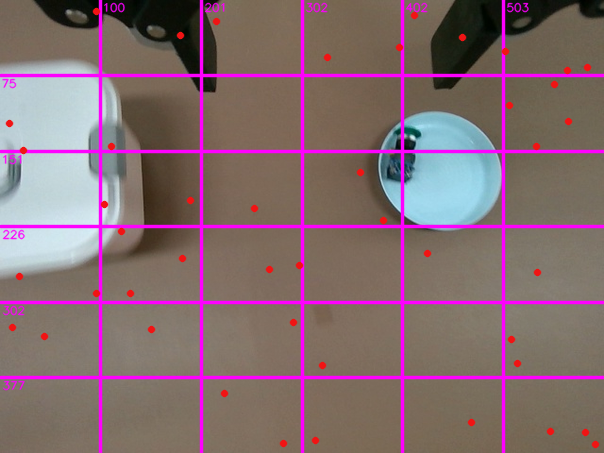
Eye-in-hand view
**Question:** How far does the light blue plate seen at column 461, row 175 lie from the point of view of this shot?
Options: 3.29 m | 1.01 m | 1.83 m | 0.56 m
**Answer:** 0.56 m

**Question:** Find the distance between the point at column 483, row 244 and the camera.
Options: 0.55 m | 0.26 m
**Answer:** 0.55 m

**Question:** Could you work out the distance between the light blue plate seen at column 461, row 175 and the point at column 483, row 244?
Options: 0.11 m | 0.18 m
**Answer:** 0.11 m

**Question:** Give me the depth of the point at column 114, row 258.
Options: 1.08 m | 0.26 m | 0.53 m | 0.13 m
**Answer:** 0.53 m

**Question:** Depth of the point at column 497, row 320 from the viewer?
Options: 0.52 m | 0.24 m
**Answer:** 0.52 m

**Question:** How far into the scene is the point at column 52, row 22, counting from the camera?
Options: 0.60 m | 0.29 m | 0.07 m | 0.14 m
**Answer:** 0.60 m

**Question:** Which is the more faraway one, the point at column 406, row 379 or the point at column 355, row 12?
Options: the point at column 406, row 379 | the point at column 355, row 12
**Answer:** the point at column 355, row 12

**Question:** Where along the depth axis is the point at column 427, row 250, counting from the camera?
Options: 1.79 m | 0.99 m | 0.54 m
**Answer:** 0.54 m

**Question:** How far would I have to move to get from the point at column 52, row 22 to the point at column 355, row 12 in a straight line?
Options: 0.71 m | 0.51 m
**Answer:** 0.51 m

